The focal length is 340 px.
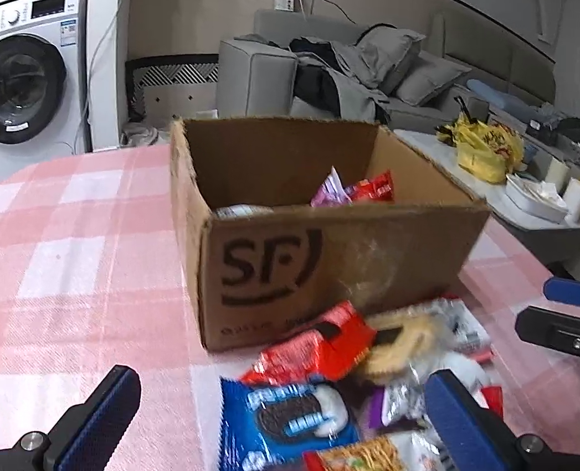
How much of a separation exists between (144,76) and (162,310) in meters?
2.54

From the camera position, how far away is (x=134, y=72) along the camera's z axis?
2.19 m

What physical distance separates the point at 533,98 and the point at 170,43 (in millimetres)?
4156

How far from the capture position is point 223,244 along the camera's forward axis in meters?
0.20

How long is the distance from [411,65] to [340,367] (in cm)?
261.6

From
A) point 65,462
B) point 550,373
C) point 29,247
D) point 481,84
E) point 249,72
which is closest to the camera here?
point 65,462

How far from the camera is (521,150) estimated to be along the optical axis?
1.32 meters

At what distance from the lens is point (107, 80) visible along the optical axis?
1.65m

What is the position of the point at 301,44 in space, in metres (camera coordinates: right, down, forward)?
(0.086, -1.359, 2.138)

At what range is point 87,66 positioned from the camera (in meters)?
1.54

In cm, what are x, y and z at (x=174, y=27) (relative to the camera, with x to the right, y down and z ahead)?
(-82.8, -155.4, 207.2)

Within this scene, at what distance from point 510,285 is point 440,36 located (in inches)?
126.55

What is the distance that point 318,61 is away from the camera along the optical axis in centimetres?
186.9

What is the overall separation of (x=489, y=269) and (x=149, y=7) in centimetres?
260.1

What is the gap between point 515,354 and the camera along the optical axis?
284 millimetres

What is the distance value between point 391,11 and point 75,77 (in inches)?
99.40

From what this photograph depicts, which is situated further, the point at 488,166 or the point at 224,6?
the point at 224,6

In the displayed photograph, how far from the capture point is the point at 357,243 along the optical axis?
0.23m

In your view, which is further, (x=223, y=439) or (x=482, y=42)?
(x=482, y=42)

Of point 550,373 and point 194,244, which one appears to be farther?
point 550,373

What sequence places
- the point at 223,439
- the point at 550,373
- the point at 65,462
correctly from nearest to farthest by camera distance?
the point at 65,462 < the point at 223,439 < the point at 550,373

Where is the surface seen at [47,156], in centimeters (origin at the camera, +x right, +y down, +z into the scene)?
(-145.4, -52.0, 164.7)

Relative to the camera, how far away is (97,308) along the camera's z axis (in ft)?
0.89
